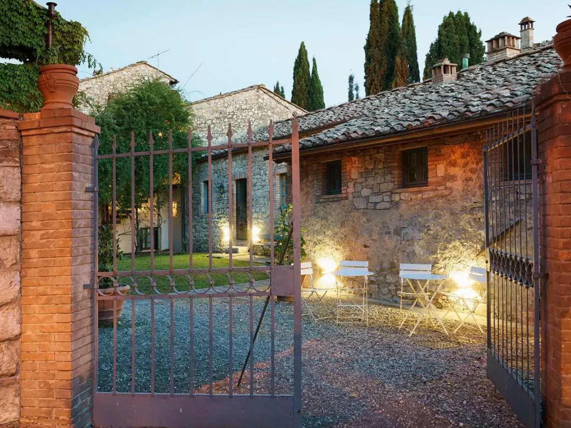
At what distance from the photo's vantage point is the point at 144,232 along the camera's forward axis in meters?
17.9

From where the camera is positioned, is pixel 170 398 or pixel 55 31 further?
pixel 55 31

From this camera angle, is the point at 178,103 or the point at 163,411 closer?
the point at 163,411

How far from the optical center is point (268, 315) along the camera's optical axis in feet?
26.5

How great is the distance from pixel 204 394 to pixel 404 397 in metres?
1.96

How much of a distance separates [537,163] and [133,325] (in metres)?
2.97

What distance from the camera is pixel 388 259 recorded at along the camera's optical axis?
9.51 metres

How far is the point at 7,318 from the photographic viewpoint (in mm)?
3319

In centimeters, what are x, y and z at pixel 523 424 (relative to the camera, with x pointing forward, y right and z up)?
(373, 171, -152)

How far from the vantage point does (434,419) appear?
3.97 metres

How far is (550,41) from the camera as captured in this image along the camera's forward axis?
38.0ft

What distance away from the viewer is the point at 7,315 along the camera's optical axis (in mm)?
3320

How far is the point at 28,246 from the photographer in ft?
11.0

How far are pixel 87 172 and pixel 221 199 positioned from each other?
14.6 m

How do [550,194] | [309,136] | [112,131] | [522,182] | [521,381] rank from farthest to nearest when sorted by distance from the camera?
1. [112,131]
2. [309,136]
3. [522,182]
4. [521,381]
5. [550,194]

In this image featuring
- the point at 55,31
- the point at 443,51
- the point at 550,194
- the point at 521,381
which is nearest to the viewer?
the point at 550,194

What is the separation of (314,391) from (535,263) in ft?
7.56

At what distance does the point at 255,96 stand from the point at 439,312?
12.9m

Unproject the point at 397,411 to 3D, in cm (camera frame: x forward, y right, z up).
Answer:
(416, 91, -163)

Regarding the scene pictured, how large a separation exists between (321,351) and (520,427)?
2557 mm

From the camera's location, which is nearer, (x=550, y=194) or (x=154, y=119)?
(x=550, y=194)

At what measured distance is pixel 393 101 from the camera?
1192cm

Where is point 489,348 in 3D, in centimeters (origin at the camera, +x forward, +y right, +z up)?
(484, 192, -127)
